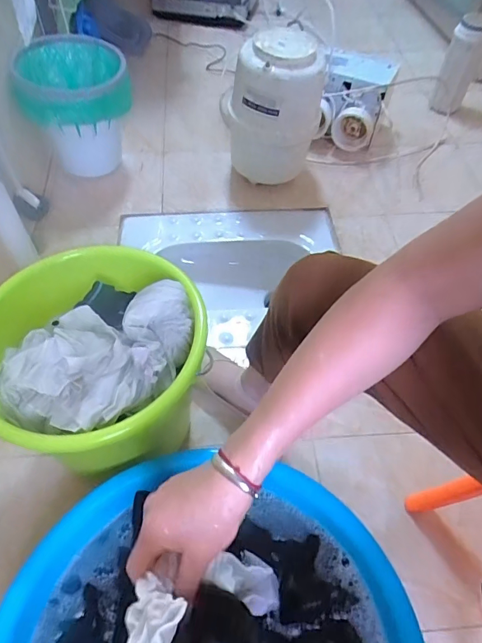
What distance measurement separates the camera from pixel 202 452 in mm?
632

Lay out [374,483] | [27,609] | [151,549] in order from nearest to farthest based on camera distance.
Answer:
[151,549], [27,609], [374,483]

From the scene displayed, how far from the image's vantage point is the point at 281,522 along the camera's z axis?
0.63 metres

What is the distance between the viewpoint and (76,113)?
3.237 ft

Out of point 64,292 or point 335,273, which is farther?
point 64,292

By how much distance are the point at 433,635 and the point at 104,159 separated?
1217mm

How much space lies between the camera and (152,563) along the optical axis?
0.36 m

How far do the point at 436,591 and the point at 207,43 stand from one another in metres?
1.74

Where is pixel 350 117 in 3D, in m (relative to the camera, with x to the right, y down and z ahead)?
(0.319, -0.593, 1.271)

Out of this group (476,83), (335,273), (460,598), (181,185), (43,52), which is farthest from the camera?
(476,83)

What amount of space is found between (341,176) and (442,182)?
0.990 feet

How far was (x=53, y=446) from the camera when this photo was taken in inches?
20.01

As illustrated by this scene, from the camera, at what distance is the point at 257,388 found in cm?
74.4

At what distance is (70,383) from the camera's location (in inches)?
20.27

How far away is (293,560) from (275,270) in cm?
76.1

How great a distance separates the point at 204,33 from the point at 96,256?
53.57 inches

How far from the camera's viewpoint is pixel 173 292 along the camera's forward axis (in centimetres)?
62.2

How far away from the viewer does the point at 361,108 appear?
1.25 metres

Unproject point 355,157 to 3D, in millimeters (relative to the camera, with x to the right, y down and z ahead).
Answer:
(345, -492, 1318)

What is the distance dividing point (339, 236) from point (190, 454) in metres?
0.77

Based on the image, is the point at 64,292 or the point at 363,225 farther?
the point at 363,225

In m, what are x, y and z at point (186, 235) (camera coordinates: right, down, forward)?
(-0.140, -0.222, 1.131)

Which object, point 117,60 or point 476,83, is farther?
point 476,83
